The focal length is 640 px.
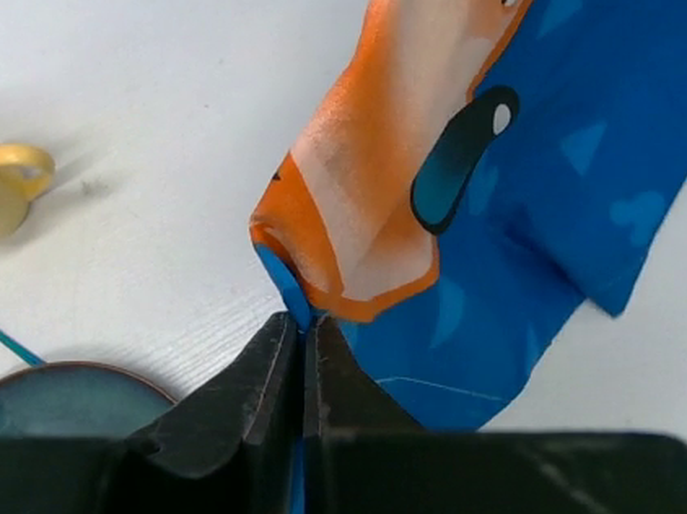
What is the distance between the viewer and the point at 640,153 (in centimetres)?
45.7

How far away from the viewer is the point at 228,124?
0.486 metres

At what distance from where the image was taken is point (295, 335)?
12.6 centimetres

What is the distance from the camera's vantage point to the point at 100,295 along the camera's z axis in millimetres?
455

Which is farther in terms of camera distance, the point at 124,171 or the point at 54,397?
the point at 124,171

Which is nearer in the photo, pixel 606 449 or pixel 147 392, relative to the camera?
pixel 606 449

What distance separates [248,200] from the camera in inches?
18.57

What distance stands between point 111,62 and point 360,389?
475 millimetres

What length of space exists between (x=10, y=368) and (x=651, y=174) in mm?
478

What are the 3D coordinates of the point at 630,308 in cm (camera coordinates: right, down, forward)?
(20.7, 3.7, 46.1)

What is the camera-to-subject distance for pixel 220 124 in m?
0.486

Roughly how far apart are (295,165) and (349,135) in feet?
0.054

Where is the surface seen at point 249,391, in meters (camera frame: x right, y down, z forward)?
(-0.014, 0.020, 0.095)

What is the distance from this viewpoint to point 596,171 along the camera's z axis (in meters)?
0.449

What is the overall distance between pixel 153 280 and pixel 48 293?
77mm

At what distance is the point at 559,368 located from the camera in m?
0.450

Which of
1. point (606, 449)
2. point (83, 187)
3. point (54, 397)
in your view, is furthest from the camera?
point (83, 187)

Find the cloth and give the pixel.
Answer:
(581, 130)
